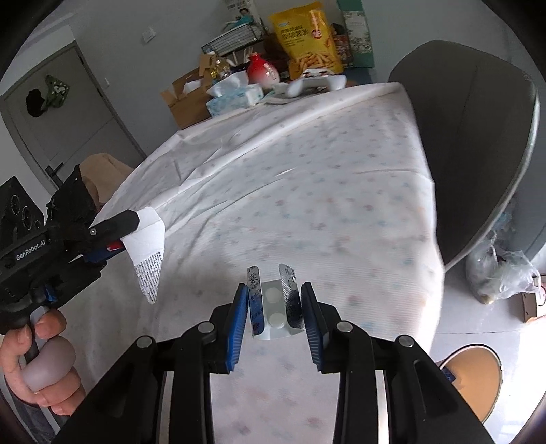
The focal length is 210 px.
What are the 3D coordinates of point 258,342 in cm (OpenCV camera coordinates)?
(-1.0, 7.7, 13.7)

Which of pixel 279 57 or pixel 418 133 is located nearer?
pixel 418 133

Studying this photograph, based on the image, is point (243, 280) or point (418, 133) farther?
point (418, 133)

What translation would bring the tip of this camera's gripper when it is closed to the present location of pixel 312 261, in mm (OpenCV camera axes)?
(30, -15, 34)

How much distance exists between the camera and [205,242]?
0.218 m

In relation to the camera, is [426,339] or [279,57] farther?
[279,57]

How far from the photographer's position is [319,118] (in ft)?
1.033

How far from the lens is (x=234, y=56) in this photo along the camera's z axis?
0.630m

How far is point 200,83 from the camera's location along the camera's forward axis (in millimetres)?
497

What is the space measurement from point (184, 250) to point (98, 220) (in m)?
0.410

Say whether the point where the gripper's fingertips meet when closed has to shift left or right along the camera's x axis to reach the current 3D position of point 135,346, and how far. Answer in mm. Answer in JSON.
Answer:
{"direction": "left", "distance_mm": 52}

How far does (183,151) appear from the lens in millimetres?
440

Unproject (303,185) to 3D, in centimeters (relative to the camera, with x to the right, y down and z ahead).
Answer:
(3.3, -5.3, 22.3)

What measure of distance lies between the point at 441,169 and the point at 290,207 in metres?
0.481

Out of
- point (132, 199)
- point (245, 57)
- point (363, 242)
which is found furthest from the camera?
point (245, 57)

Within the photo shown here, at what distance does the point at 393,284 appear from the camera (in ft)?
0.422

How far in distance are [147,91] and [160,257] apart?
1539 millimetres

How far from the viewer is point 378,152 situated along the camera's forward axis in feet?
0.719

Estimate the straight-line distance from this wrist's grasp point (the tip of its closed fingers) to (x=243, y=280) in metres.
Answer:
0.051

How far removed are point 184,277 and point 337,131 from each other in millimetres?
280

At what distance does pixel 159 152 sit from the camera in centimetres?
51.0

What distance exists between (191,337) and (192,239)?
17.6cm

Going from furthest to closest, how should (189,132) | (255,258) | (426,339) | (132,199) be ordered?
(189,132), (132,199), (255,258), (426,339)

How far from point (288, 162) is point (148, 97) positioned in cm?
149.4

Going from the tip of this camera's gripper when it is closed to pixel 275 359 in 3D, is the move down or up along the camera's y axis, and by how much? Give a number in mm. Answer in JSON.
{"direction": "down", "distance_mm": 49}

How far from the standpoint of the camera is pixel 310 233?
18.0 cm

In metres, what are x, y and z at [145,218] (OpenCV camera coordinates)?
(-0.104, -0.013, 0.148)
